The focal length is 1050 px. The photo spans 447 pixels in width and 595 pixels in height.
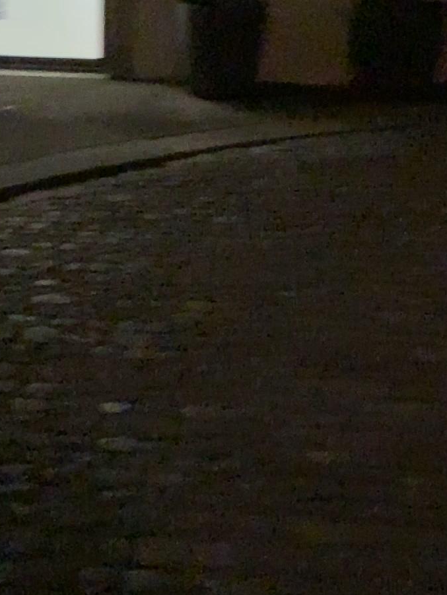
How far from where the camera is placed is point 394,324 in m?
3.28

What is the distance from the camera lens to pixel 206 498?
238 cm

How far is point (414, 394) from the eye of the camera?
2.86 m

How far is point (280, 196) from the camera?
456 centimetres

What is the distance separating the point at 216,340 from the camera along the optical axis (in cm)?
316

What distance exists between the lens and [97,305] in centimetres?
339

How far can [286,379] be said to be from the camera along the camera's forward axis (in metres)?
2.93

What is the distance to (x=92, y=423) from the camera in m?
2.69

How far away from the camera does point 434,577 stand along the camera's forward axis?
6.97 ft
